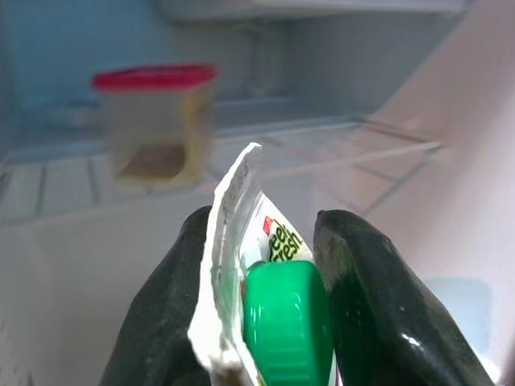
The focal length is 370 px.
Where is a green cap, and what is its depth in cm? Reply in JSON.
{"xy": [288, 332], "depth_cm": 7.2}
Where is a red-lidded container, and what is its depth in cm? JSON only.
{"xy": [156, 105], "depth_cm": 21.0}
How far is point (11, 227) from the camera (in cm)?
20.0
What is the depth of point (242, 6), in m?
0.212
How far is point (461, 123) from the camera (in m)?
0.294
